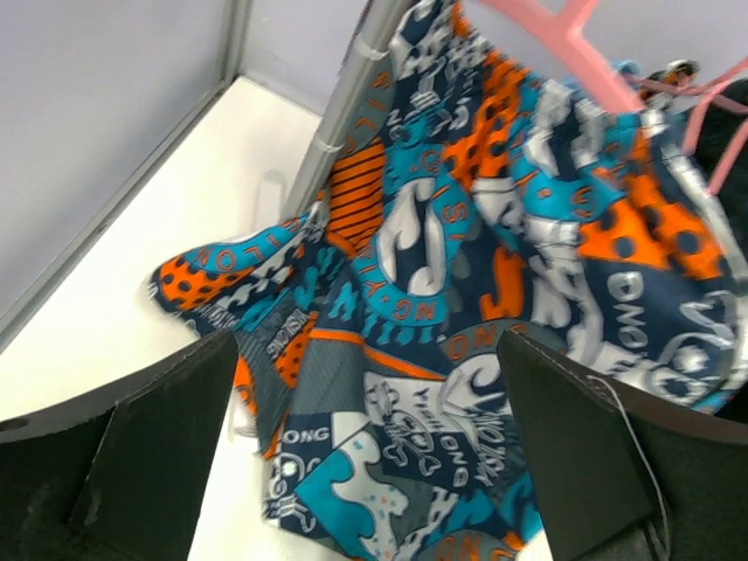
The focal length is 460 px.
the fabric at pixel (489, 205) lateral offset from jaws: right by 3 in
the fabric at pixel (489, 205) distance along gripper axis: 7 in
